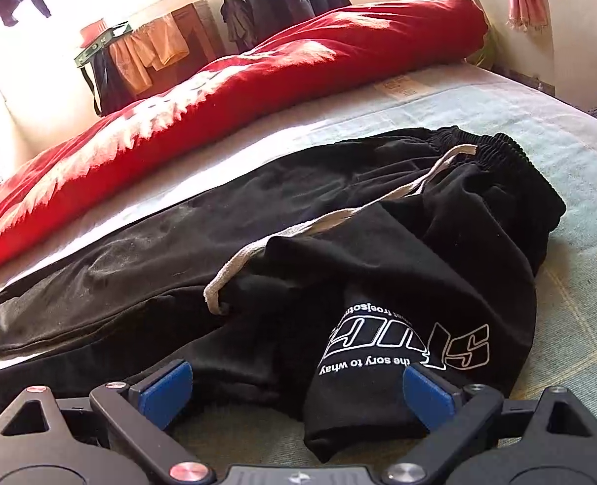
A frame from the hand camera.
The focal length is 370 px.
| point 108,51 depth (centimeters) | 146.6 |
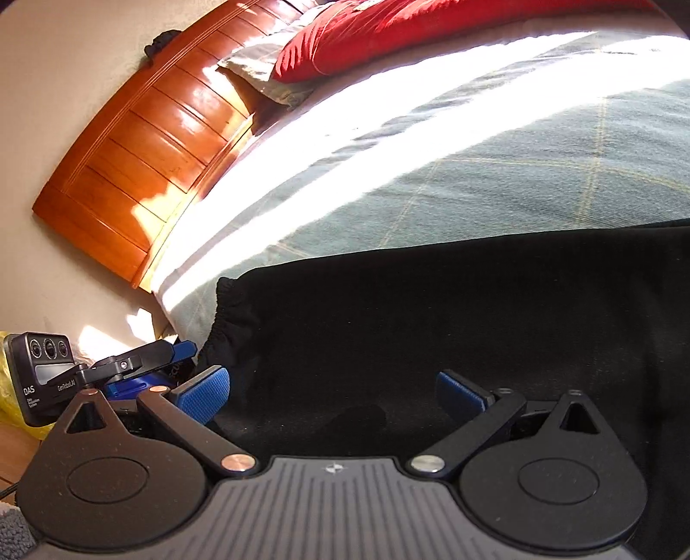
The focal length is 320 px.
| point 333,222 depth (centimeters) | 35.9 |
